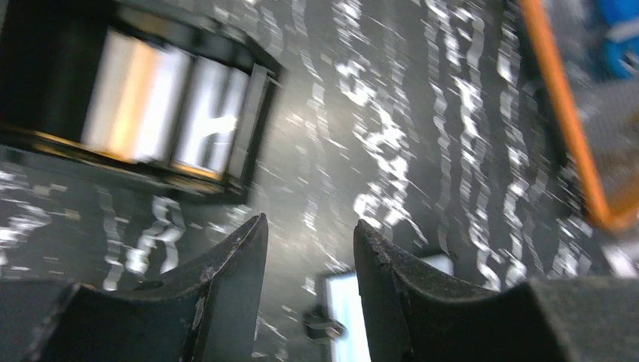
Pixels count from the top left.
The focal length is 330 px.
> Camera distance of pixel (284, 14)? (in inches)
Somewhere near 11.7 inches.
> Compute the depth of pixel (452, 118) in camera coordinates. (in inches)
That's 13.9 inches.
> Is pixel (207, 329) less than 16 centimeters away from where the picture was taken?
yes
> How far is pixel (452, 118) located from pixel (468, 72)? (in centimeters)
Around 5.4 centimeters.
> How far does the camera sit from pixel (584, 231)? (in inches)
I'd say 16.5 inches.
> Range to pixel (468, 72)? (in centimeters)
It's roughly 35.3 centimeters from the lens.
